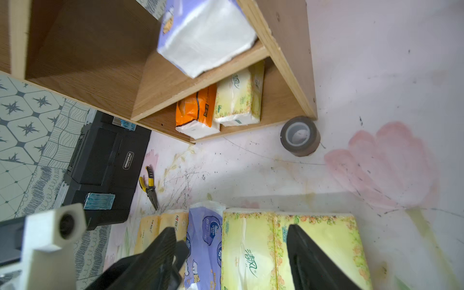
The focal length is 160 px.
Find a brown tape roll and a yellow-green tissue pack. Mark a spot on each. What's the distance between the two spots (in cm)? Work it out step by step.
Brown tape roll: pixel (300, 136), depth ≈ 25.9 cm
Yellow-green tissue pack: pixel (237, 106), depth ≈ 30.5 cm
Gap in the image plane ≈ 11.2 cm
Depth gap = 30.5 - 25.9 = 4.6 cm
Distance = √(gap in the image plane² + depth gap²) = √(11.2² + 4.6²) = 12.1 cm
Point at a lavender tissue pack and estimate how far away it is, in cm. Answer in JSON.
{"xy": [203, 241], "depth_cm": 29.0}
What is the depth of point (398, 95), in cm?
21.6
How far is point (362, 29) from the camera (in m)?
0.267
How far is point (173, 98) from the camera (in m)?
0.246
